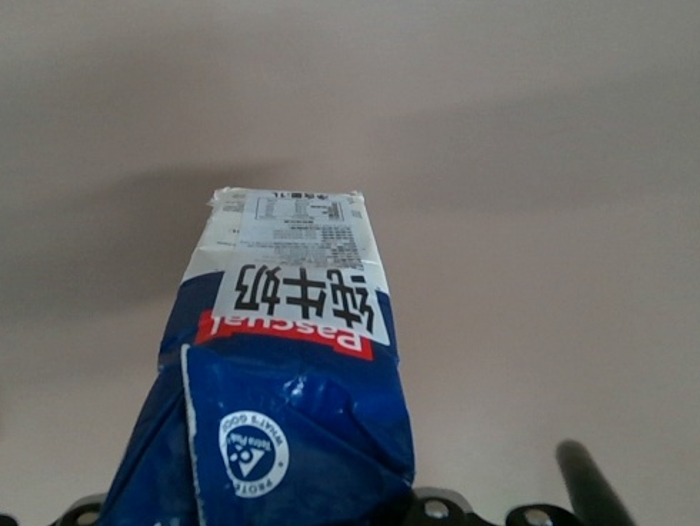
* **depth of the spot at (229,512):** 10.5 centimetres
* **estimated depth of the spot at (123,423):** 50.8 centimetres
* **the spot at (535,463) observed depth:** 61.7 centimetres
